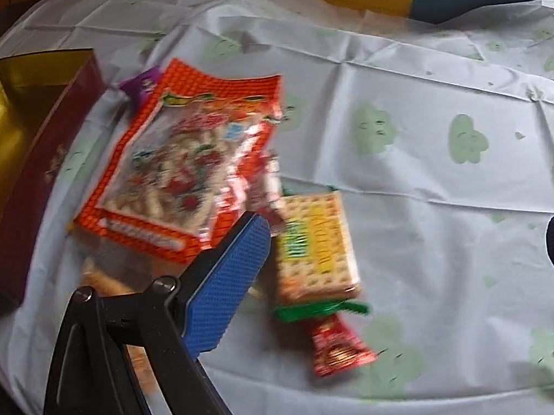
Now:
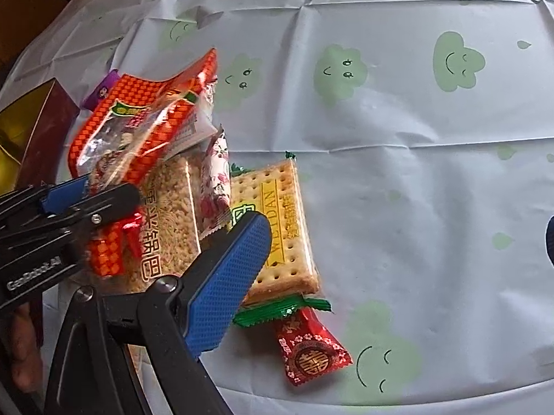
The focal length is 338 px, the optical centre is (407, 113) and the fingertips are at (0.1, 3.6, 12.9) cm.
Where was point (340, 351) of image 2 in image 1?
[365, 350]
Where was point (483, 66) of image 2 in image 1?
[487, 147]
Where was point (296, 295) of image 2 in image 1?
[339, 299]
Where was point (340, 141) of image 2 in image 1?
[371, 186]
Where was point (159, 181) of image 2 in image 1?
[211, 185]
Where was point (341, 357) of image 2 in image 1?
[365, 355]
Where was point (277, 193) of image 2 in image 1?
[325, 217]
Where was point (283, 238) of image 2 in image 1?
[332, 252]
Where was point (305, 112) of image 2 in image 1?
[343, 155]
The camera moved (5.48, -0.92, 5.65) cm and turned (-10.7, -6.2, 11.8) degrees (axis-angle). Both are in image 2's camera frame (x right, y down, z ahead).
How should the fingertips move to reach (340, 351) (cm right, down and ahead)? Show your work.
Match in image 1: (365, 350)
Lens distortion: too large to triangulate
Estimated depth ≈ 14.0 cm
Right of the camera ≈ -3.4 cm
Down from the camera ≈ 12.3 cm
From the fingertips = (right, down, depth) − fingertips = (-3.4, 12.3, 14.0) − (0.1, 3.6, 12.9) = (-3.5, 8.7, 1.1) cm
If I closed now, would that point be between the fingertips? no
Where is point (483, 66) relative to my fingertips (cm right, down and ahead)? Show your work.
Match in image 1: (487, 147)
Lens distortion: small
With the camera's turn undone = (487, 147) rotated by (10.7, 6.2, -11.8) degrees = (526, 63)
Shift in x = 526 − 483 = 43 px
Pixels from centre = 526 − 407 = 119 px
Depth = (focal length × move right − pixels from centre × move ahead) ÷ shift = (338 × 5.48 − 119 × 5.65) ÷ 43 = (1852.24 − 672.35) ÷ 43 = 1179.89 ÷ 43 = 27.4 cm
Right of the camera ≈ 6.3 cm
Down from the camera ≈ -3.9 cm
From the fingertips = (right, down, depth) − fingertips = (6.3, -3.9, 27.4) − (0.1, 3.6, 12.9) = (6.2, -7.5, 14.5) cm
If I closed now, would that point be between the fingertips? no
